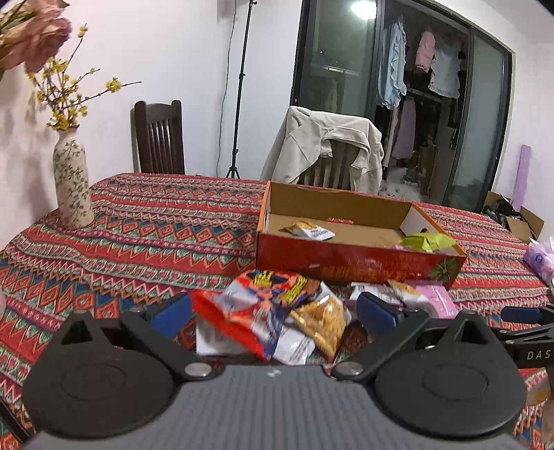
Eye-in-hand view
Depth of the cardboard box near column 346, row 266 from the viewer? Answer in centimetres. From the lens, the cardboard box near column 346, row 266 is about 33.4 centimetres away.
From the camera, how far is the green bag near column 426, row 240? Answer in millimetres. The green bag near column 426, row 240 has a depth from the camera of 339 millimetres.
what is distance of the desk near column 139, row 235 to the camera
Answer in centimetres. The desk near column 139, row 235 is at a depth of 40.5 centimetres.
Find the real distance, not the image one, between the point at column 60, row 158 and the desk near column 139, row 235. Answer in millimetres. The direct distance between the point at column 60, row 158 and the desk near column 139, row 235 works out to 214 millimetres.
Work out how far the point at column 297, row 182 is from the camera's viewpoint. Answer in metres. The z-distance from the camera to the point at column 297, row 182 is 1.303 metres.
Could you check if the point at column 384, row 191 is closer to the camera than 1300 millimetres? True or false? false
